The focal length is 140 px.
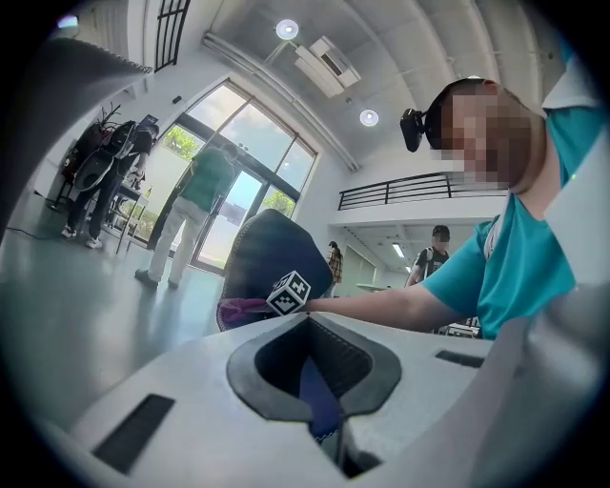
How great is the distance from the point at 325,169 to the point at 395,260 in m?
5.279

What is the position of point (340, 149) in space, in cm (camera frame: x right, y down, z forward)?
(115.2, -307.1, 419.1)

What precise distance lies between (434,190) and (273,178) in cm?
393.5

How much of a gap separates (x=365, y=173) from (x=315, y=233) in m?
2.680

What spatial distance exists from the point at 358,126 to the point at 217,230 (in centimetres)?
551.8

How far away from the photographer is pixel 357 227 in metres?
4.622

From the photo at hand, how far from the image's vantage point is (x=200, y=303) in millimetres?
1229

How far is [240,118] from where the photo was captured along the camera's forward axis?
277.9 cm

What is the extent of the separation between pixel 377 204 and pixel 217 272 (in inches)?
167.73

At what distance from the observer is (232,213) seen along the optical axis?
2895 mm

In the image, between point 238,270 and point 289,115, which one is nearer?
point 238,270

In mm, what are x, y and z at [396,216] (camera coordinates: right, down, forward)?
(2028, -570, 2902)

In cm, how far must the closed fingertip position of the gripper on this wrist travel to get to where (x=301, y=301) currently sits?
21.9

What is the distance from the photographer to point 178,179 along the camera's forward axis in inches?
83.09

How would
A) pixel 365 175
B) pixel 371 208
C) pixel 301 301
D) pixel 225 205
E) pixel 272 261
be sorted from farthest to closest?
pixel 365 175, pixel 371 208, pixel 225 205, pixel 272 261, pixel 301 301

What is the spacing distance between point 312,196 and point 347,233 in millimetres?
2008

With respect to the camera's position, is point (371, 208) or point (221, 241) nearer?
point (221, 241)

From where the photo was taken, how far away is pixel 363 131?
421.1 cm

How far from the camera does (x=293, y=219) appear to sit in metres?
3.688

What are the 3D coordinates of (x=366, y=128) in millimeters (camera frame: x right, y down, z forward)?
(2144, -4035, 4074)

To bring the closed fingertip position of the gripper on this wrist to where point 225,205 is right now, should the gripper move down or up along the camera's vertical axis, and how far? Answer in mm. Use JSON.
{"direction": "up", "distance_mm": 838}

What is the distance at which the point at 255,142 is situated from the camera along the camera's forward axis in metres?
3.109

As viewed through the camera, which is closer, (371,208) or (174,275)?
(174,275)

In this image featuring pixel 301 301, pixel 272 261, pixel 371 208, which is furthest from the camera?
pixel 371 208

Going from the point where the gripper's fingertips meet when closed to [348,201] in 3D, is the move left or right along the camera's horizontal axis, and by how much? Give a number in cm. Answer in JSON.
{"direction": "right", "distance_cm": 136.5}

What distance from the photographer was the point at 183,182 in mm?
2177

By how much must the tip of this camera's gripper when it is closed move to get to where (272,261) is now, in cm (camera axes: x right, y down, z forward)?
(-11.4, 0.8, 33.3)
